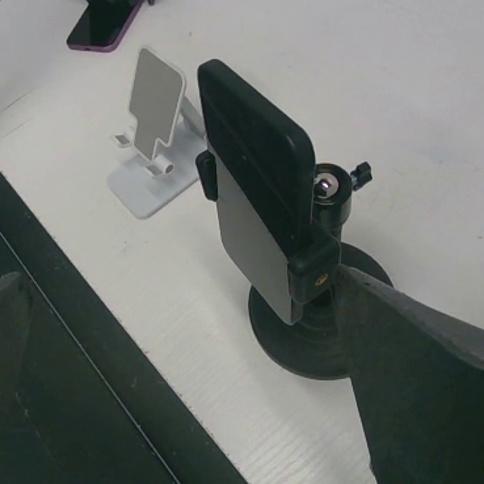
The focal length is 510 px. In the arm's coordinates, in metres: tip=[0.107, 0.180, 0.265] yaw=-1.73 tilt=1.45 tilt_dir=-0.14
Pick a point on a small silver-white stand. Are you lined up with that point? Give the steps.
Small silver-white stand: pixel (164, 139)
Going straight down, the gripper lands at: (255, 435)
Offset right in the image ≈ -0.055 m
Offset up in the image ≈ 0.226 m
Image right, in the arm's axes = (cos(yaw), sin(yaw)) = (cos(-1.73), sin(-1.73)) = (-0.159, -0.987)
Image up, in the arm's axes = (-sin(yaw), cos(yaw)) = (0.987, -0.159)
Move = offset right × image right + offset up × image up = -0.055 × (-0.159, -0.987) + 0.226 × (0.987, -0.159) = (0.232, 0.018) m
Target = tip + move = (0.107, 0.180) + (0.232, 0.018) = (0.339, 0.198) m
Length of the move = √(0.232² + 0.018²) = 0.233 m
Lined up (within 0.02 m)? 0.233 ≥ 0.02, so no
